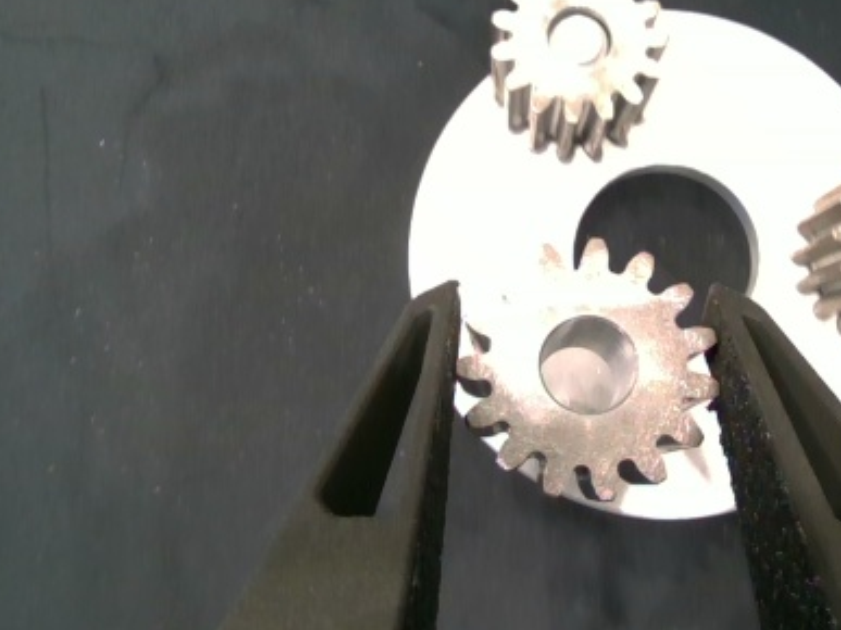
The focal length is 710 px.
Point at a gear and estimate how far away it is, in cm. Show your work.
Pixel: (576, 40)
Opposite edges: (495, 35), (655, 77)
Size in pixels = sqrt((655 - 495)^2 + (77 - 35)^2) = 165 px
Real size ≈ 4.1 cm
Depth = focal length * real size / size in pixels = 710 * 4.1 / 165 = 17.6 cm
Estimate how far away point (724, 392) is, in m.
0.110
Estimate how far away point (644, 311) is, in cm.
11.2
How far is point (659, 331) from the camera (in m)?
0.111
